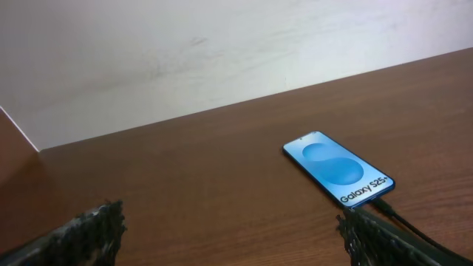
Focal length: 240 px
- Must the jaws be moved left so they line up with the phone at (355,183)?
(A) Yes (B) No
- B
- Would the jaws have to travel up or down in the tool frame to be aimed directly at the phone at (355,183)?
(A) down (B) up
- A
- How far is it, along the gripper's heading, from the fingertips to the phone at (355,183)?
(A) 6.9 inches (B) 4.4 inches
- A
